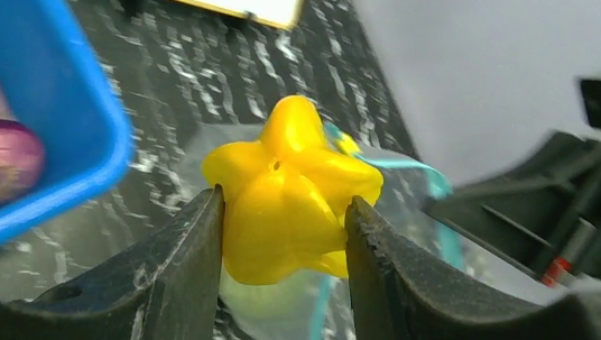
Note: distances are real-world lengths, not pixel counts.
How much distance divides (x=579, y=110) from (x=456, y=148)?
20.6cm

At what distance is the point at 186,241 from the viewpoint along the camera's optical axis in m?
0.099

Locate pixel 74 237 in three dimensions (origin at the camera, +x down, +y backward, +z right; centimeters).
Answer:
(5.8, -41.8, -19.6)

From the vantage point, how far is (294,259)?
0.448 ft

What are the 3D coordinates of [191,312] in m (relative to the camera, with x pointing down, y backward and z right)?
(0.028, -0.096, -0.021)

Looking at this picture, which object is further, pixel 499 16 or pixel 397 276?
pixel 499 16

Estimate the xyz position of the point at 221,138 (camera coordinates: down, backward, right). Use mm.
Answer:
(-37, -566, -93)

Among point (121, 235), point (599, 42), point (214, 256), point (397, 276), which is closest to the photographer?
point (397, 276)

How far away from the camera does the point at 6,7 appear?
0.338 metres

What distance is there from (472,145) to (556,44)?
0.214m

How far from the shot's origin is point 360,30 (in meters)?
0.860

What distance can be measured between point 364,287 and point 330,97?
0.662 m

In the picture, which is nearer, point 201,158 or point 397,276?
point 397,276

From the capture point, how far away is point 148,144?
0.493 m

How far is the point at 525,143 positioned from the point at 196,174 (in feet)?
1.847

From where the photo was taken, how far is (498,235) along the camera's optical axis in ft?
1.080

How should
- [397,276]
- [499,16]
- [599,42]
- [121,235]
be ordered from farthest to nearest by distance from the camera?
[499,16] > [599,42] > [121,235] > [397,276]

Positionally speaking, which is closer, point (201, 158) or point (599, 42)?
point (201, 158)

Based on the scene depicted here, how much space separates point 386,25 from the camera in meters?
0.899

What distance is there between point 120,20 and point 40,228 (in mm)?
236

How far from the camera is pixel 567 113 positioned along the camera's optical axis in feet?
2.486

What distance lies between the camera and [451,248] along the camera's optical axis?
13.65 inches
